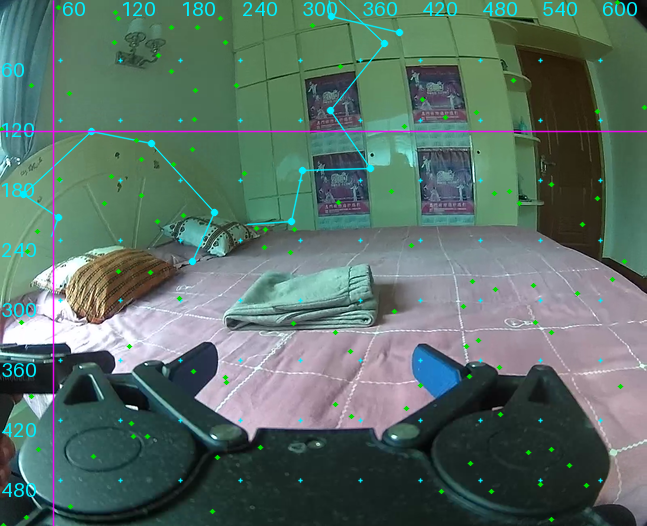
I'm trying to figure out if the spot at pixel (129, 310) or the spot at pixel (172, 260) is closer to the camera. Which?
spot at pixel (129, 310)
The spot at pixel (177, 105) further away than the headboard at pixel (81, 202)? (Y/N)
Y
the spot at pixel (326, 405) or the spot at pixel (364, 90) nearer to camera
spot at pixel (326, 405)
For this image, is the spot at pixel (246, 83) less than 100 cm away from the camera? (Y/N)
N
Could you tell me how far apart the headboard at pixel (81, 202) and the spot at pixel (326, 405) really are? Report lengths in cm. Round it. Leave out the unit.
132
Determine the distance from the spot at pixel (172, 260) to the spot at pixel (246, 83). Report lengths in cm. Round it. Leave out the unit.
176
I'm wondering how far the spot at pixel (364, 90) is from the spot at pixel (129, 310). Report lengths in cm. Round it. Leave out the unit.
201
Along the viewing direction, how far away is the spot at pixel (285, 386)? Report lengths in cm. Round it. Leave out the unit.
38
